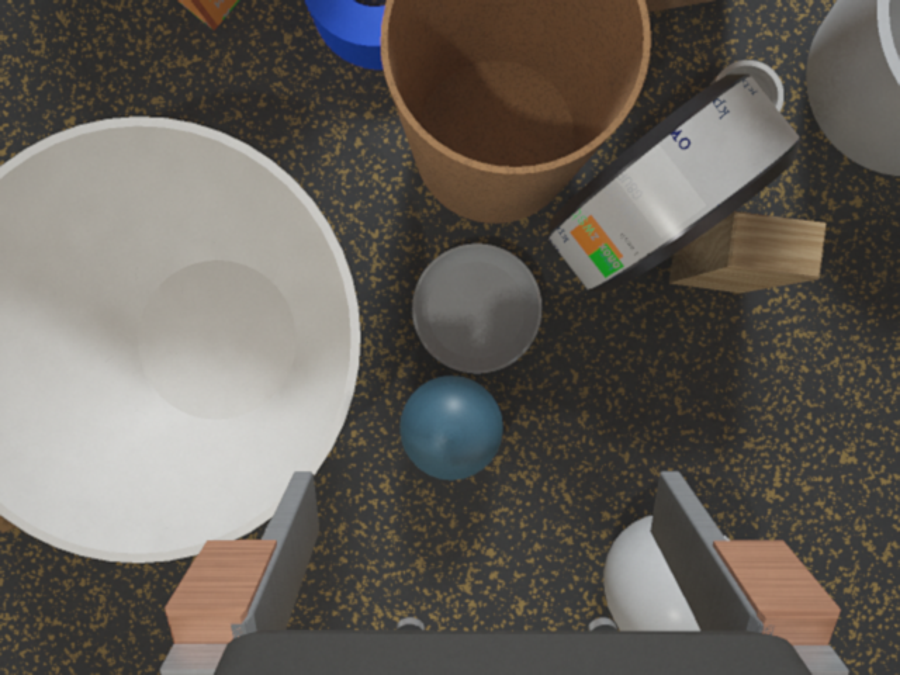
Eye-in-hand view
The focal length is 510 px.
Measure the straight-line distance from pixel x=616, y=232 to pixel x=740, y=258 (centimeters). Around 5.3 centimeters.
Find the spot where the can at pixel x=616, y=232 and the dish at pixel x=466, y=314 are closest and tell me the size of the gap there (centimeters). Around 1.7 centimeters.
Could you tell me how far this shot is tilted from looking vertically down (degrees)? Around 1 deg.
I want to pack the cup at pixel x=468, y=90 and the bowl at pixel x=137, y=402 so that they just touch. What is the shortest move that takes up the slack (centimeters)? Around 4.0 centimeters.
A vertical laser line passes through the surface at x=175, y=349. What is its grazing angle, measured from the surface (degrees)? Around 90 deg.
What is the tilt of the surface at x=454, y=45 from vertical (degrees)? Around 3 deg.
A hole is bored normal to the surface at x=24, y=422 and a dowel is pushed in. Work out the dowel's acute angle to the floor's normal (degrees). Around 60 deg.
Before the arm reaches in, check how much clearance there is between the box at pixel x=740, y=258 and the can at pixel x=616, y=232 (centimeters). Around 0.4 centimeters.
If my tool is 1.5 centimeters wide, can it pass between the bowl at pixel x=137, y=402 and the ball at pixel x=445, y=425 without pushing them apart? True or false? True.
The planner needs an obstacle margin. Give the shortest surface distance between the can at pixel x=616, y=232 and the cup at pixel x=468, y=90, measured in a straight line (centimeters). Around 0.6 centimeters.
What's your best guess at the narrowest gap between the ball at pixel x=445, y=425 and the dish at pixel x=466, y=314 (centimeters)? Around 0.4 centimeters.
